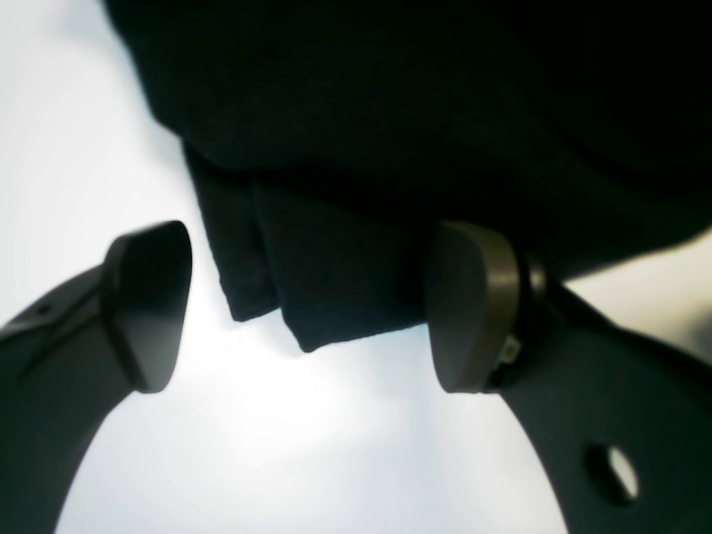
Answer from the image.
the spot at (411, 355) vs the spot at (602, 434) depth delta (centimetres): 7.5
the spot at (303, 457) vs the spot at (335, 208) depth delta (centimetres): 2.2
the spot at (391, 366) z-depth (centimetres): 14.3
